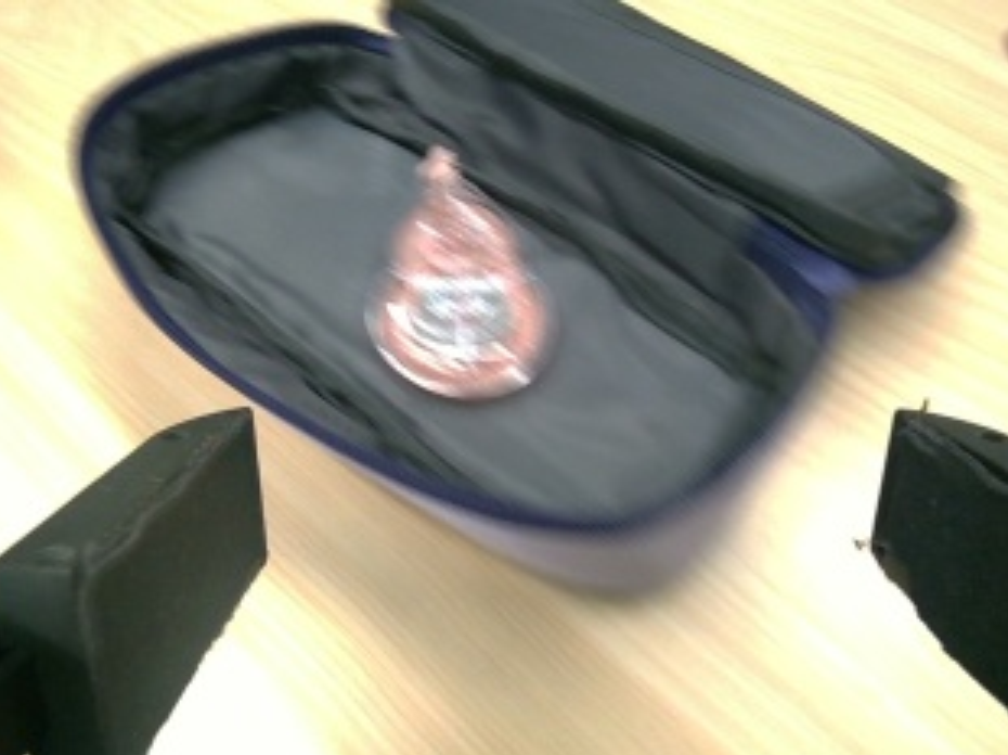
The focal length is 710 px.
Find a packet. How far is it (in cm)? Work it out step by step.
Position in the image: (460, 294)
Edge pixels: (390, 255), (544, 307)
Size in the image = √((544 − 390)² + (307 − 255)²) = 163 px
Physical size ≈ 5.3 cm
Distance from the camera = focal length × physical size ÷ size in the image = 710 × 5.3 ÷ 163 = 23.1 cm
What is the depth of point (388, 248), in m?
0.230
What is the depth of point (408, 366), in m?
0.207
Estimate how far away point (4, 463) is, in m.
0.204
